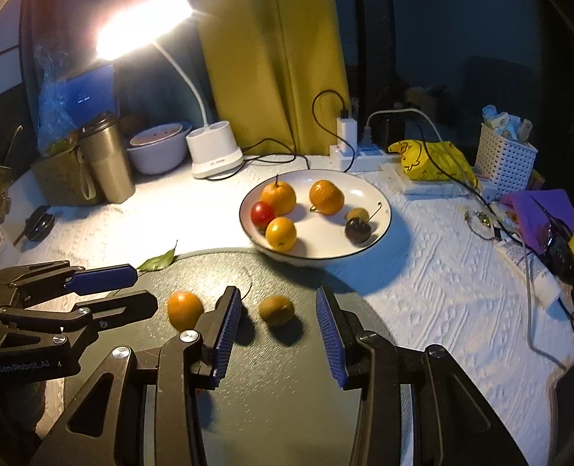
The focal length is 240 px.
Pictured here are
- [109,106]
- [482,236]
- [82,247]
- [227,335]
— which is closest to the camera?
[227,335]

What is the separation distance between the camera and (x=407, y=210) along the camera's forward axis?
11.71 inches

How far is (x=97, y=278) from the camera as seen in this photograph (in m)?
0.131

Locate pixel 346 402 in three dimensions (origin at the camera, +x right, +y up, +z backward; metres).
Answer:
(0.043, -0.121, -0.133)

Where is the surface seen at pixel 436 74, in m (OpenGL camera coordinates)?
(0.338, 0.349, -0.357)

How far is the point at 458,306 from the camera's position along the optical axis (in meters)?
0.179

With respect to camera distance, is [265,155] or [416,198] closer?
[416,198]

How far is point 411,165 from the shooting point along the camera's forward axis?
0.316m

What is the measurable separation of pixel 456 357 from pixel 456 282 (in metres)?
0.086

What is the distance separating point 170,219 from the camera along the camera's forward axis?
31.7 centimetres

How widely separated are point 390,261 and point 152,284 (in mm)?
258

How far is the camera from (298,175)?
33.6cm

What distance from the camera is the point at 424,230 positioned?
0.265 metres

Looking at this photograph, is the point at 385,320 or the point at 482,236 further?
the point at 482,236

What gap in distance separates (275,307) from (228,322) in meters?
0.086

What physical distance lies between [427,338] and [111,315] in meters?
0.233

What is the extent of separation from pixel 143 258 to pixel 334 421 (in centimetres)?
27.2

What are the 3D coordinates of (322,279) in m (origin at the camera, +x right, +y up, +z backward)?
(0.034, -0.045, -0.222)

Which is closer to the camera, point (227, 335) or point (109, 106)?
point (227, 335)

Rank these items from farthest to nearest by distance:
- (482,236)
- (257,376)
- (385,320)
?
(482,236), (385,320), (257,376)

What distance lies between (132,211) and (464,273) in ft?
1.583

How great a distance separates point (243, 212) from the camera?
27.5cm

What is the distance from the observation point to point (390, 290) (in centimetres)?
20.7
